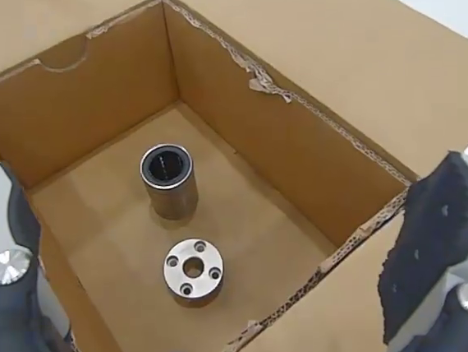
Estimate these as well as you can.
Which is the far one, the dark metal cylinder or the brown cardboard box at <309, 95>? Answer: the dark metal cylinder
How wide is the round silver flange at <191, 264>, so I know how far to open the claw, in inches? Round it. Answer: 2 inches
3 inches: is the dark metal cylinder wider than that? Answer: no
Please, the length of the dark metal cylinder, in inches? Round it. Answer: 3 inches
